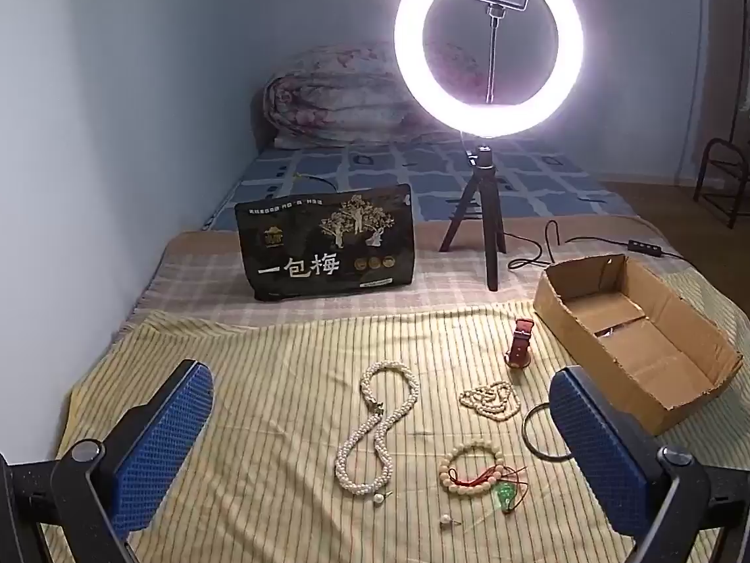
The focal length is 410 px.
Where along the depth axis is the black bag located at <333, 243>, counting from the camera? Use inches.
21.4
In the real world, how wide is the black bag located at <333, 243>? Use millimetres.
141
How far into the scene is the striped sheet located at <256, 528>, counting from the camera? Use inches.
10.7
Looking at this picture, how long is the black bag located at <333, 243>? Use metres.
0.233
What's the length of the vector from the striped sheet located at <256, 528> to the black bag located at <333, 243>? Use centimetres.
36.7
